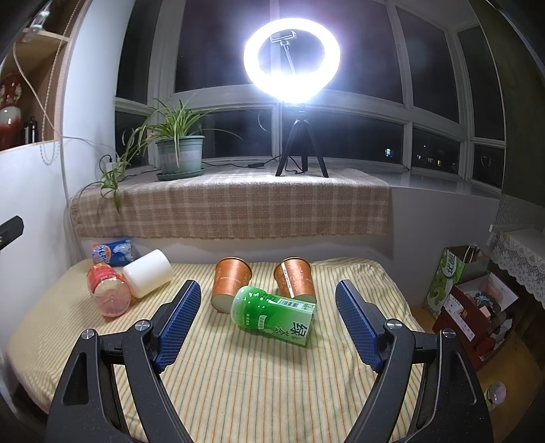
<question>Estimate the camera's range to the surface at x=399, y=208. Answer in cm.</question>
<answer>46.4 cm.</answer>
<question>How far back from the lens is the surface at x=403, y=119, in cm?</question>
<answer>102.7 cm.</answer>
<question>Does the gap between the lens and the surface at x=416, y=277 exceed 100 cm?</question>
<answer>No.</answer>
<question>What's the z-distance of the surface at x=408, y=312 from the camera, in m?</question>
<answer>0.293 m.</answer>
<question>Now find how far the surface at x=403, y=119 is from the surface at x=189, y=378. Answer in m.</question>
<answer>1.558 m.</answer>
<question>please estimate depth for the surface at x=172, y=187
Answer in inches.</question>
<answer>17.2 in.</answer>
